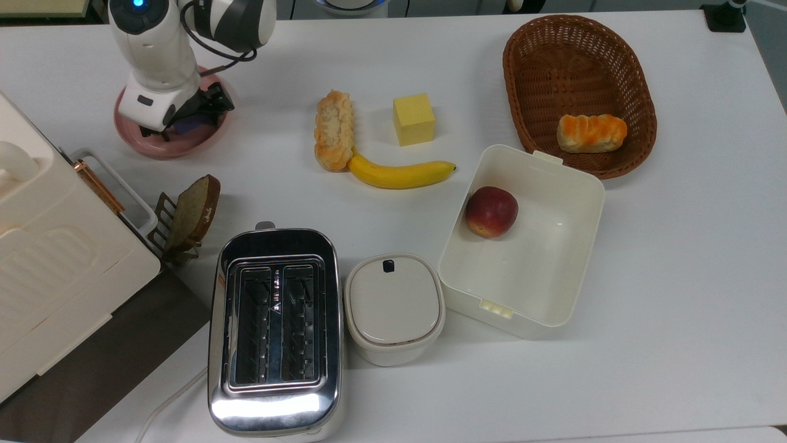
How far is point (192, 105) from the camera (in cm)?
84.2
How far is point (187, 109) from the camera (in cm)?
84.3
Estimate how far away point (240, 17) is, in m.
0.71
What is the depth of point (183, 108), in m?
0.83
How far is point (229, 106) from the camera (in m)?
0.93
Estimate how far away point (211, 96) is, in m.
0.90
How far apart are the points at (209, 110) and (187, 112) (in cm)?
7.4
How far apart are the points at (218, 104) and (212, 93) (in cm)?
5.0
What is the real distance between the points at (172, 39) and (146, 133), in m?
0.27
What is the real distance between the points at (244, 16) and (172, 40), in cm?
9.5
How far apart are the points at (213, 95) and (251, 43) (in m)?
0.19
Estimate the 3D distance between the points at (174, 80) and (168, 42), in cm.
8.2
